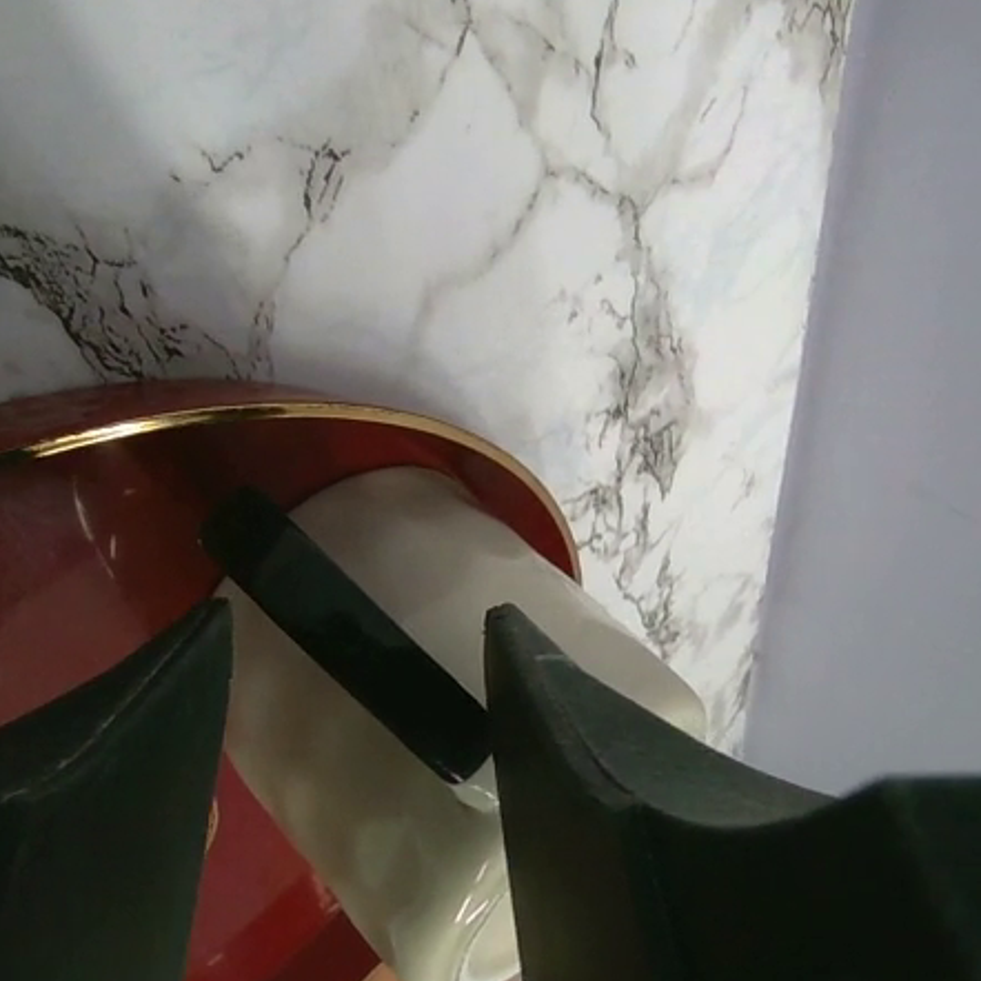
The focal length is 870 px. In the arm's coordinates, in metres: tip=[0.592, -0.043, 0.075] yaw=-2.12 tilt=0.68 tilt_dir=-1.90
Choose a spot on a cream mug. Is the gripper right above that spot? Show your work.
Cream mug: at (382, 802)
Where the gripper would land: (355, 623)
Gap right in the image ≈ -0.007 m, after correcting for the viewing angle (in raw pixels, the point is right of the landing spot)
Gap up in the image ≈ -0.028 m
Image right, in the arm's axes = (cos(yaw), sin(yaw)) = (cos(-2.12), sin(-2.12)) = (-0.522, -0.853)
Image up, in the arm's axes = (-sin(yaw), cos(yaw)) = (0.853, -0.522)
Move = gap right × image right + gap up × image up = -0.007 × (-0.522, -0.853) + (-0.028) × (0.853, -0.522) = (-0.020, 0.021) m
Target = tip + move = (0.592, -0.043) + (-0.020, 0.021) = (0.572, -0.022) m
Distance to move = √((-0.020)² + 0.021²) = 0.029 m
Lined up (within 0.02 m)? 0.029 ≥ 0.02, so no
